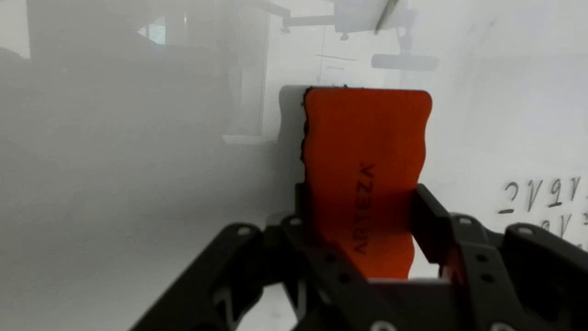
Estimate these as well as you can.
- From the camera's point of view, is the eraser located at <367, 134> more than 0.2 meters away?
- No
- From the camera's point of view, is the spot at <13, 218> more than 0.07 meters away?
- Yes
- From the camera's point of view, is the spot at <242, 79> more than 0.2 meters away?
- No
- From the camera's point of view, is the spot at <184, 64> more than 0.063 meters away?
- Yes
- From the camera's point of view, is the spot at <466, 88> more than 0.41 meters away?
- No
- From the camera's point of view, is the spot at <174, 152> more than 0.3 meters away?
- No
